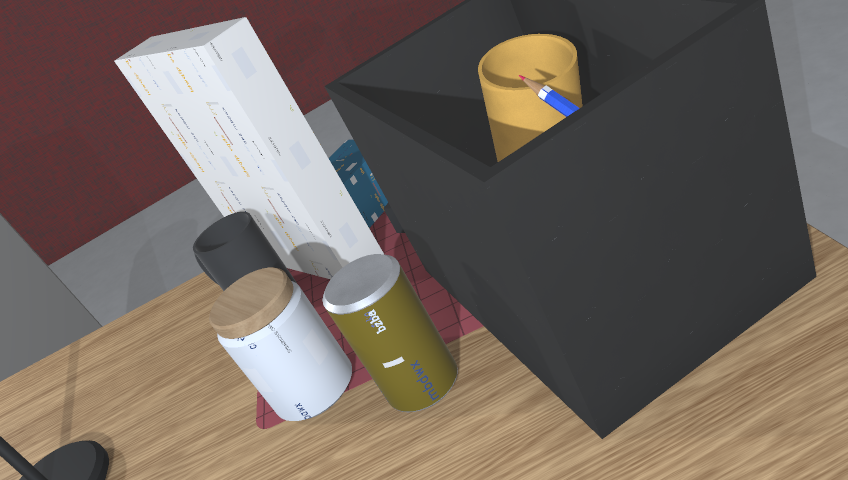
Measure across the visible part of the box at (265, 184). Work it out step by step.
Physical span ≈ 29.6 cm
Edge pixels: (176, 32), (318, 275)
Span in the image = √((318 - 176)² + (275 - 32)²) = 281 px
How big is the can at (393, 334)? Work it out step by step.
Physical span ≈ 13.2 cm
Edge pixels: (347, 264), (438, 400)
Span in the image = √((438 - 347)² + (400 - 264)²) = 164 px
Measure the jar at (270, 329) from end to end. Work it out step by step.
Physical span ≈ 13.6 cm
Edge pixels: (235, 282), (329, 407)
Span in the image = √((329 - 235)² + (407 - 282)²) = 156 px
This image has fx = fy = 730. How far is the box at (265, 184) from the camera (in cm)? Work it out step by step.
Distance = focal length × physical span / span in the image = 730 × 29.6 / 281 = 76.9 cm
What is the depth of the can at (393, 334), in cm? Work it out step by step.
Distance = focal length × physical span / span in the image = 730 × 13.2 / 164 = 58.8 cm
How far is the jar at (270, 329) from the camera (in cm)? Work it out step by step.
Distance = focal length × physical span / span in the image = 730 × 13.6 / 156 = 63.6 cm
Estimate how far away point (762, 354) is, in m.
0.500
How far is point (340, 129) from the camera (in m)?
3.726
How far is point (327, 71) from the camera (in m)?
4.098
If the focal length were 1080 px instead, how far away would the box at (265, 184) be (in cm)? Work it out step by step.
Distance = focal length × physical span / span in the image = 1080 × 29.6 / 281 = 113.8 cm
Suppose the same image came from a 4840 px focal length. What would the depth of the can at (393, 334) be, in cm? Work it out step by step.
Distance = focal length × physical span / span in the image = 4840 × 13.2 / 164 = 389.6 cm
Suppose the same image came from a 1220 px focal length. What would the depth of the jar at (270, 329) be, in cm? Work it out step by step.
Distance = focal length × physical span / span in the image = 1220 × 13.6 / 156 = 106.4 cm
